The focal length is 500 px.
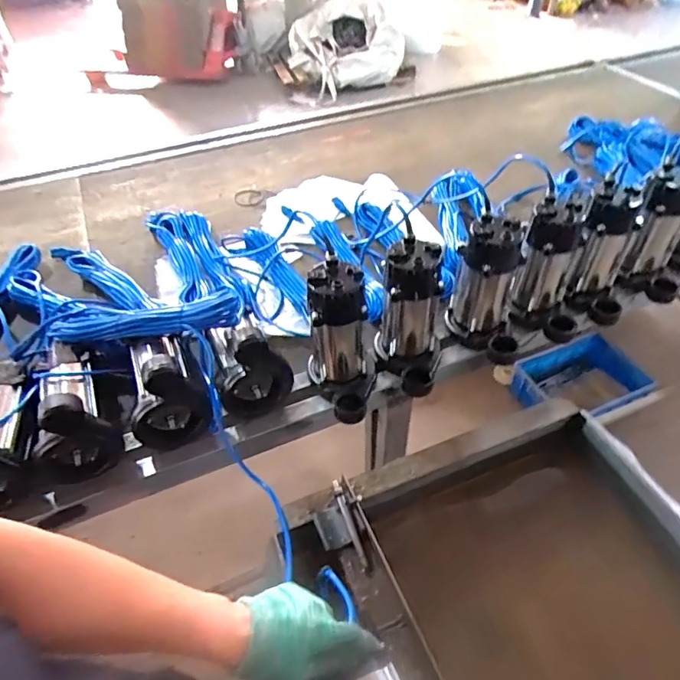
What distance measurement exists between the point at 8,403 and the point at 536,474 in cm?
99.2

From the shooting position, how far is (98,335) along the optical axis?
902 mm

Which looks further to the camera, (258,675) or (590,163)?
(590,163)

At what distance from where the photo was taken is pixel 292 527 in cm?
74.1

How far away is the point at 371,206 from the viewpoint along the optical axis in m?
1.257

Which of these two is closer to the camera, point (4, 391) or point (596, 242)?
point (4, 391)

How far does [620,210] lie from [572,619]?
2.317 ft

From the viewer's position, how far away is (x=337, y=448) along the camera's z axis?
190.1cm

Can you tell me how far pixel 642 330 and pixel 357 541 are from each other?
198.1cm

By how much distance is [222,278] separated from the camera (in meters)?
1.097

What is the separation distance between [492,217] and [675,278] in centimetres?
56.2

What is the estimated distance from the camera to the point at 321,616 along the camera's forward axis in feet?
1.697

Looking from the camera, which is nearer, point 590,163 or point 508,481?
point 508,481

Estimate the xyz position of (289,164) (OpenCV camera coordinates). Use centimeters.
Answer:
(-15.4, -53.8, 153.0)

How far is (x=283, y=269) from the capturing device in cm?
110.5

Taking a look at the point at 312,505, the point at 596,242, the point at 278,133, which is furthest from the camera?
the point at 278,133

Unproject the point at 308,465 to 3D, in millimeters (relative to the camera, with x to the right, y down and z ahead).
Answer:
(-118, 475, 1897)

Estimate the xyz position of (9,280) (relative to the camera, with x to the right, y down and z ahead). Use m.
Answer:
(-0.701, -0.126, 1.060)

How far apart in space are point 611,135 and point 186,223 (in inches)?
49.62

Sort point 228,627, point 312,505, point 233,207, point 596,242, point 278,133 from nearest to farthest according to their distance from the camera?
point 228,627 → point 312,505 → point 596,242 → point 233,207 → point 278,133

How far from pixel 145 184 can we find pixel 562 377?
1.681 meters

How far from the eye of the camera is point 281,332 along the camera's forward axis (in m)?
1.005

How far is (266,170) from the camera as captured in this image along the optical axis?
5.179 feet
